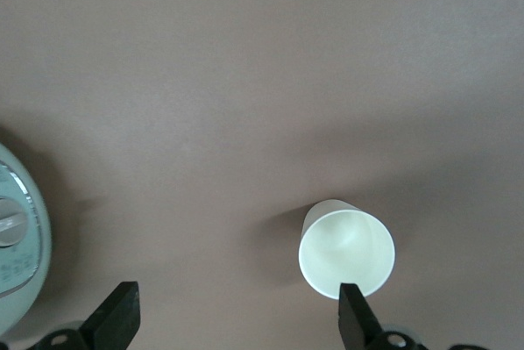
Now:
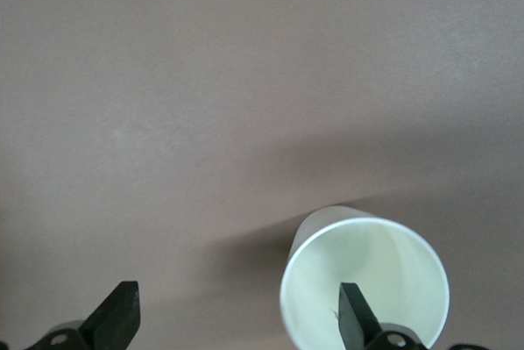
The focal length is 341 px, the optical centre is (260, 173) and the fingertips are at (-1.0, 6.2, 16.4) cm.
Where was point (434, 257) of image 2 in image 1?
[392, 243]
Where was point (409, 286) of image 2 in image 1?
[374, 254]
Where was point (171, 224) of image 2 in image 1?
[221, 209]
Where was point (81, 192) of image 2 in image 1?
[159, 186]
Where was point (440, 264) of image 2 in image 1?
[394, 248]
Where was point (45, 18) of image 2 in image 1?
[137, 67]
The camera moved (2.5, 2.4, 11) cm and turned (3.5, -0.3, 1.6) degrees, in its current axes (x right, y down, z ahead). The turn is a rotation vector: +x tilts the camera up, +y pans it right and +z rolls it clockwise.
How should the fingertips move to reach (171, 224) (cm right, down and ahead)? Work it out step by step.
Match in image 1: (221, 209)
Lens distortion: small
Corrected for the turn = (221, 209) rotated by (-3.5, 0.3, -1.6) degrees = (224, 231)
Shift in x = 224 - 171 = 53 px
Pixels from centre = 224 - 260 = -36 px
Depth = (focal length · move right - pixels from centre · move ahead) / shift = (341 · 2.5 - (-36) · 11) / 53 = (852.5 - (-396)) / 53 = 1248.5 / 53 = 23.6 cm
Right of the camera = (x - centre x) · depth / focal length = (171 - 260) · 23.6 / 341 = -6.2 cm
Down from the camera = (y - centre y) · depth / focal length = (224 - 173) · 23.6 / 341 = 3.5 cm
Offset = (right, down, depth) - fingertips = (-6.2, 3.5, 23.6) - (-1.0, 6.2, 16.4) = (-5.2, -2.7, 7.2) cm
Between the fingers? no
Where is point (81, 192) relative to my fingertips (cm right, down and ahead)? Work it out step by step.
Match in image 1: (159, 186)
Lens distortion: small
Corrected for the turn = (159, 186) rotated by (-3.5, 0.3, -1.6) degrees = (161, 210)
Shift in x = 161 - 81 = 80 px
Pixels from centre = 161 - 260 = -99 px
Depth = (focal length · move right - pixels from centre · move ahead) / shift = (341 · 2.5 - (-99) · 11) / 80 = (852.5 - (-1089)) / 80 = 1941.5 / 80 = 24.3 cm
Right of the camera = (x - centre x) · depth / focal length = (81 - 260) · 24.3 / 341 = -12.8 cm
Down from the camera = (y - centre y) · depth / focal length = (192 - 173) · 24.3 / 341 = 1.4 cm
Offset = (right, down, depth) - fingertips = (-12.8, 1.4, 24.3) - (-1.0, 6.2, 16.4) = (-11.8, -4.8, 7.9) cm
Between the fingers? no
